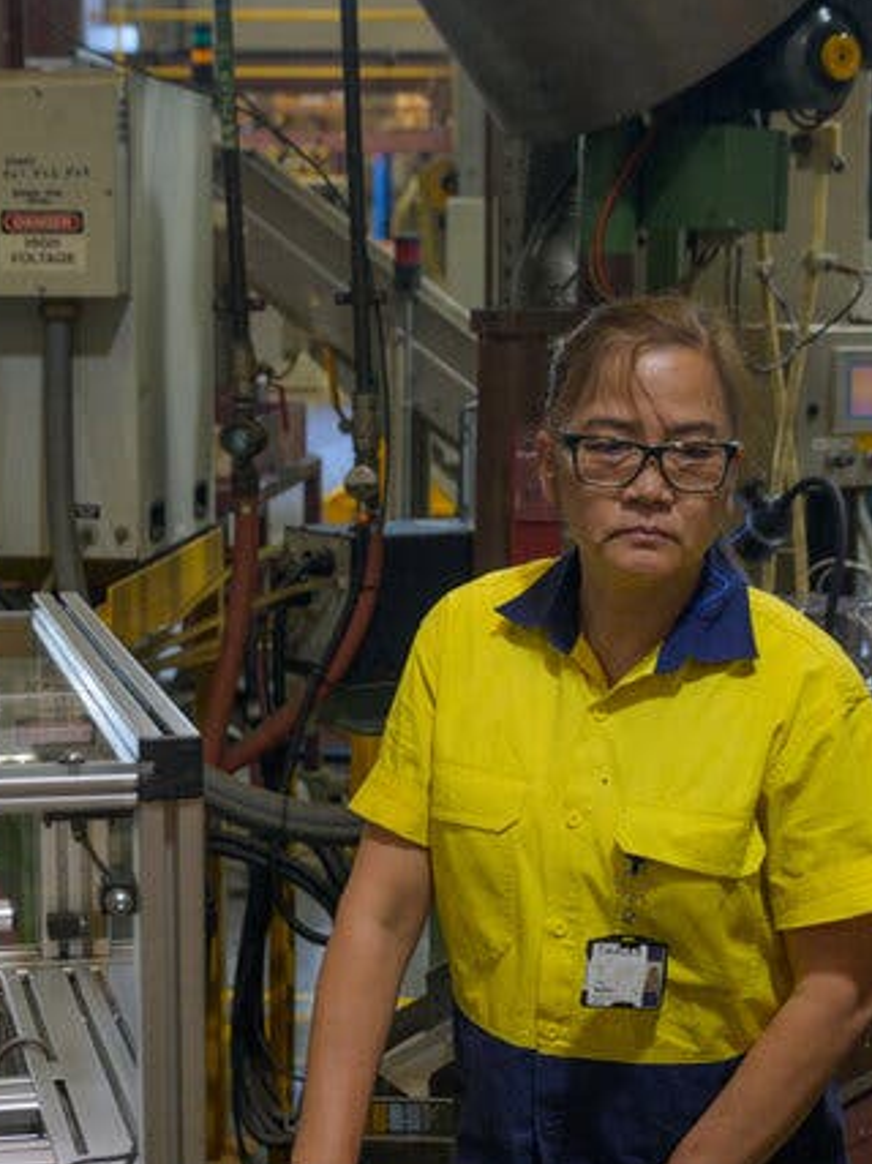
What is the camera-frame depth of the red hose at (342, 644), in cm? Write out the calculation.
Edge pixels: (383, 534), (229, 774)
True span across the line of sight ~ 45.0 cm
Span in pixels = sqrt((383 - 229)**2 + (774 - 534)**2) = 285 px
Focal length ~ 2490 px
Distance from the camera = focal length * true span / span in pixels = 2490 * 45.0 / 285 = 393.2 cm
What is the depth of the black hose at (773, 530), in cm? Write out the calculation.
Edge pixels: (826, 477), (826, 629)
True span across the line of sight ~ 22.9 cm
Span in pixels = 629 - 477 = 152 px
Distance from the camera = focal length * true span / span in pixels = 2490 * 22.9 / 152 = 375.1 cm
